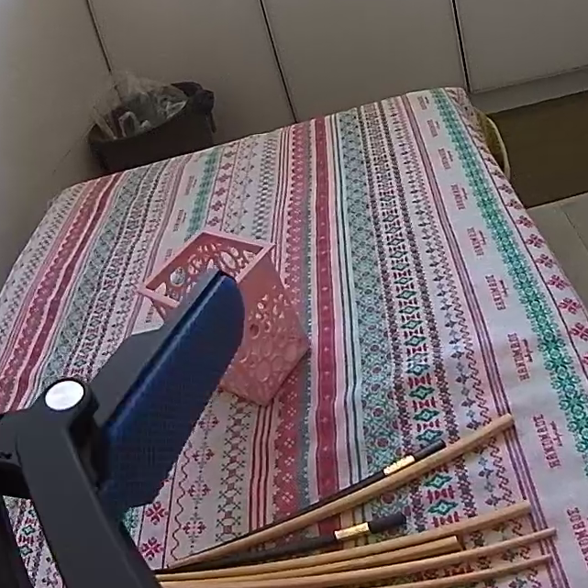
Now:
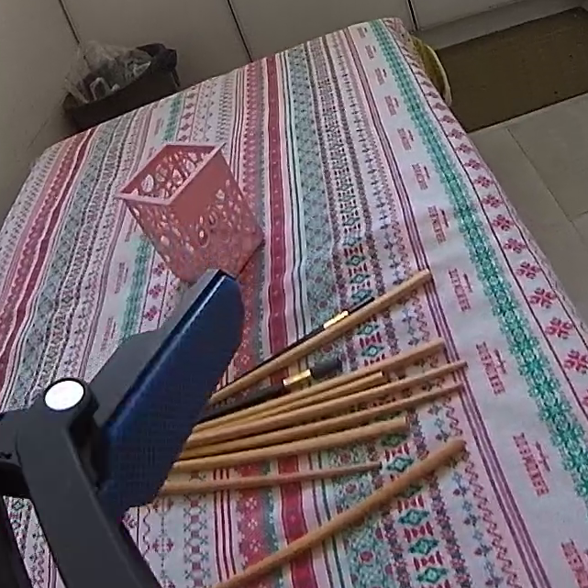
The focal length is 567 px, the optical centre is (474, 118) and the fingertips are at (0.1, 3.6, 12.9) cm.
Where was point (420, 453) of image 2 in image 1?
out of view
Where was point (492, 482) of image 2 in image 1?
out of view
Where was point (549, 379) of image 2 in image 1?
out of view
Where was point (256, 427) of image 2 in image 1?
[302, 584]
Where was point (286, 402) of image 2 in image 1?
[339, 559]
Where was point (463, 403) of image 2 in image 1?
[551, 577]
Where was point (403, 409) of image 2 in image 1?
[480, 581]
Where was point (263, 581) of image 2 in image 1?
out of view
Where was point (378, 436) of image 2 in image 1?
out of view
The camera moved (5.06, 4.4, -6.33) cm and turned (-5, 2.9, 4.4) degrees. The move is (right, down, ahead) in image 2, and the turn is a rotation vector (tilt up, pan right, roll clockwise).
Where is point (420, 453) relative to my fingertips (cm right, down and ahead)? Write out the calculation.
In image 1: out of view, so can't triangulate
Estimated depth ≈ 27.4 cm
Right of the camera ≈ -3.0 cm
Down from the camera ≈ 18.6 cm
Offset = (right, down, depth) - fingertips = (-3.0, 18.6, 27.4) - (0.1, 3.6, 12.9) = (-3.1, 15.0, 14.5) cm
If I closed now, would that point be between the fingertips? no
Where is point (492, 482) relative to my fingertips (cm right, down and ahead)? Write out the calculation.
In image 1: out of view, so can't triangulate
Estimated depth ≈ 25.1 cm
Right of the camera ≈ 0.9 cm
Down from the camera ≈ 19.0 cm
Offset = (right, down, depth) - fingertips = (0.9, 19.0, 25.1) - (0.1, 3.6, 12.9) = (0.8, 15.4, 12.2) cm
If I closed now, would that point be between the fingertips? no
